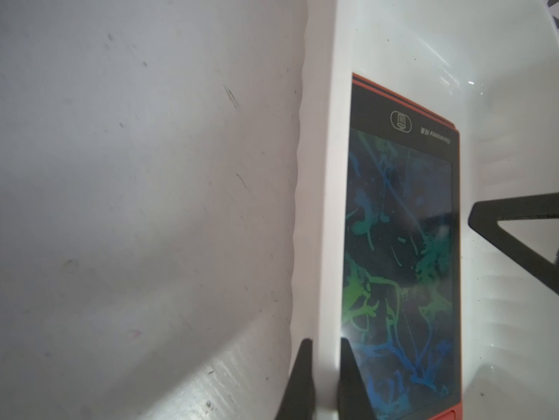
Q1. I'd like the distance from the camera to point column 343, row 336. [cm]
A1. 12.0 cm.

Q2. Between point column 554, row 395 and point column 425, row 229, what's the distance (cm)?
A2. 17.4 cm.

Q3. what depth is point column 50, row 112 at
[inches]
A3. 3.5 in.

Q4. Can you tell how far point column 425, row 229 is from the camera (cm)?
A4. 14.6 cm.

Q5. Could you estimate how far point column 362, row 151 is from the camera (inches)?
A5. 5.2 in.

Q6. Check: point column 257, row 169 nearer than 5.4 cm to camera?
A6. No.

